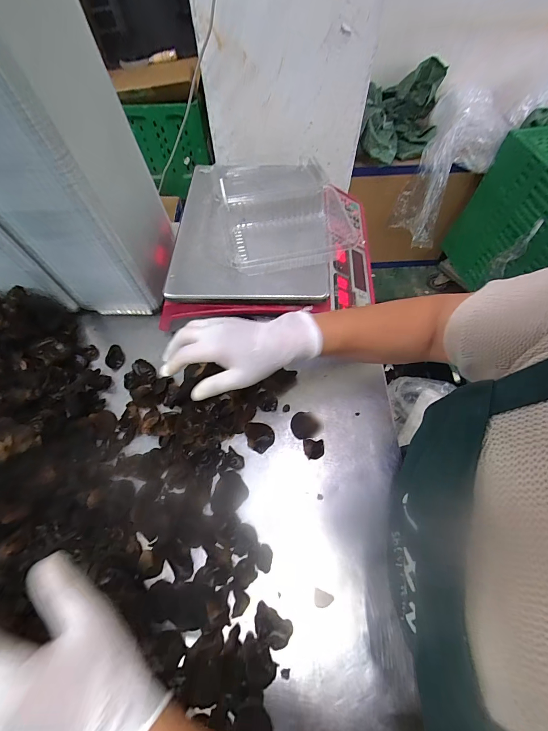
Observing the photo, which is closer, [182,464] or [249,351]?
[249,351]

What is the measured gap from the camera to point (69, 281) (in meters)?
0.456

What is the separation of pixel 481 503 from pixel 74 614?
28.7 centimetres

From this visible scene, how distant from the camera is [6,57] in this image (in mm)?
248

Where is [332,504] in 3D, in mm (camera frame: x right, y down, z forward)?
(72, 170, 390)

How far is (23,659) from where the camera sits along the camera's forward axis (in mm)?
200

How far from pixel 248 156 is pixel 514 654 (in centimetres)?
128.0

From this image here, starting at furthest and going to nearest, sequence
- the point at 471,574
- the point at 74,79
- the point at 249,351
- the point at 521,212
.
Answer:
the point at 521,212 > the point at 74,79 > the point at 249,351 > the point at 471,574

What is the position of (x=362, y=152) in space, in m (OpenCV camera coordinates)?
(0.320, -0.769, 1.155)

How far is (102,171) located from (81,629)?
54.0cm

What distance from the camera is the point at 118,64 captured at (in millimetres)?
1124

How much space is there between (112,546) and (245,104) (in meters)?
1.145

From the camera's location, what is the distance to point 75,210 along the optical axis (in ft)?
1.158

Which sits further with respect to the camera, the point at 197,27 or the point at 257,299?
the point at 197,27

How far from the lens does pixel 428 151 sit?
1.220 m

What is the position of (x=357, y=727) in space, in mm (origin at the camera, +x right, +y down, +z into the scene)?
(79, 343, 303)

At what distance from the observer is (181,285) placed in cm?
42.9

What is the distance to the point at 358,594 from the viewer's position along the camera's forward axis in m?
0.351

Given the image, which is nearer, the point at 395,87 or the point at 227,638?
the point at 227,638

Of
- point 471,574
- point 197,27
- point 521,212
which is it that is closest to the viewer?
point 471,574

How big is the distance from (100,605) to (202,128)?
1.226 m

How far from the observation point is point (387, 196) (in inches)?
54.04

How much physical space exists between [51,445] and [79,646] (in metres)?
0.248
